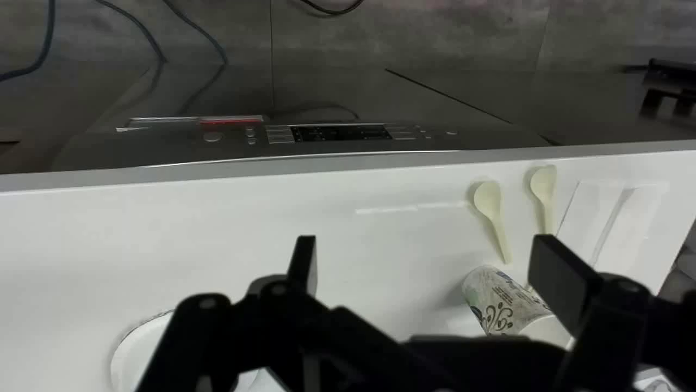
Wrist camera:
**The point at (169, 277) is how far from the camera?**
approx. 411 millimetres

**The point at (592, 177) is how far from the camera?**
approx. 523 millimetres

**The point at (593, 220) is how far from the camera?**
approx. 558 millimetres

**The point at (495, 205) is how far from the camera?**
approx. 484 millimetres

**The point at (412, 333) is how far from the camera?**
approx. 543 millimetres

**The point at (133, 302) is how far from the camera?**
approx. 411 millimetres

